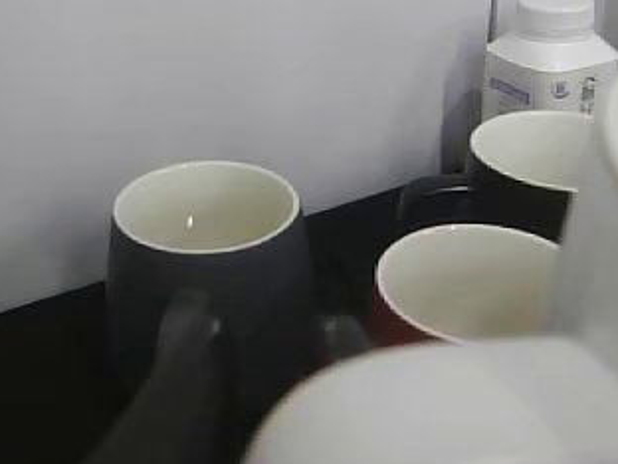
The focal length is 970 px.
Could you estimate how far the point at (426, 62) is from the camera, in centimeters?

55.8 centimeters

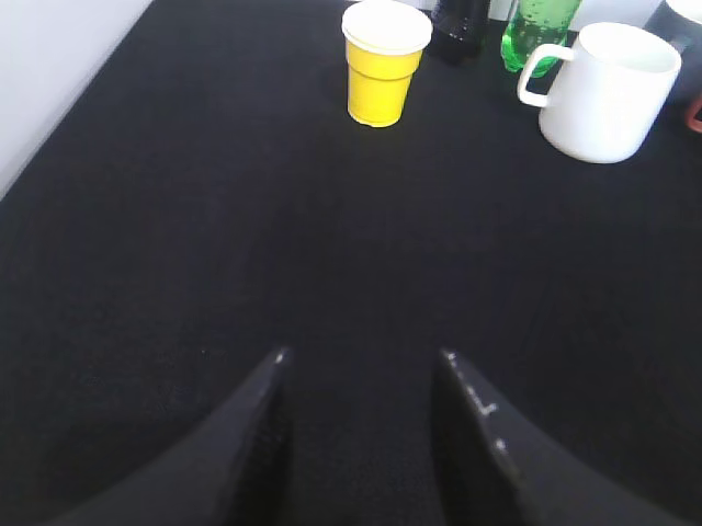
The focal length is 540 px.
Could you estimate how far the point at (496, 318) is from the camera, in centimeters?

34.3 centimeters

